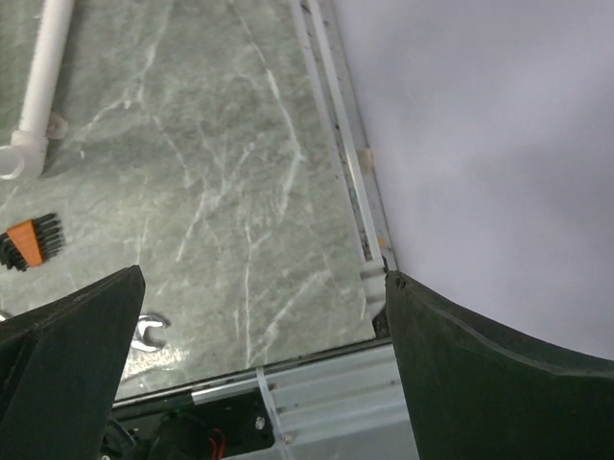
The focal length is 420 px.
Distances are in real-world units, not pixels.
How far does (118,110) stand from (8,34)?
0.475 feet

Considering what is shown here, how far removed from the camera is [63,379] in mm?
94

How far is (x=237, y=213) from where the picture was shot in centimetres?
45.1

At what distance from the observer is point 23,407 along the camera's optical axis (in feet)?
0.257

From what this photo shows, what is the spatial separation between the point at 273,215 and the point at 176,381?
8.72 inches

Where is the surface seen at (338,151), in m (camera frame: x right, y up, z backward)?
(0.033, 0.084, -0.454)

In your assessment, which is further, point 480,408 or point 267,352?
point 267,352

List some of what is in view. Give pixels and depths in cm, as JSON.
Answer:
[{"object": "small orange brush", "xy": [27, 241], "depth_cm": 43.4}]

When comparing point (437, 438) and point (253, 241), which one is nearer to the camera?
point (437, 438)

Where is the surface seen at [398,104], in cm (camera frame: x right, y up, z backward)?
(8.6, 11.8, -40.0)

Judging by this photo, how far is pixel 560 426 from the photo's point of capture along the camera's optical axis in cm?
6.1

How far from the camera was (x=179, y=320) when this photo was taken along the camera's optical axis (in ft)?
1.507

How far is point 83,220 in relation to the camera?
1.457 feet

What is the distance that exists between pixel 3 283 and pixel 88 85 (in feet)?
0.800

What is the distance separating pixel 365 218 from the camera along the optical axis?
0.469m

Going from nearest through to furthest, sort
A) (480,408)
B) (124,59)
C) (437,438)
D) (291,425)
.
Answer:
(480,408), (437,438), (124,59), (291,425)

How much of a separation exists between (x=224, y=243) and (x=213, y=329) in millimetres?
98

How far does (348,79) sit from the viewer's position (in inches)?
18.14
